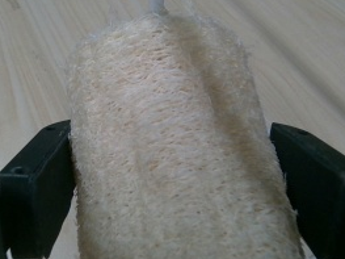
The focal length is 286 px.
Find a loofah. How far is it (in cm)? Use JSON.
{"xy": [175, 158], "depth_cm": 6.8}
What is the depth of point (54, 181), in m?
0.076
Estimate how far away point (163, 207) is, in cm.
6.5
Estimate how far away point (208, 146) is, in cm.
6.9
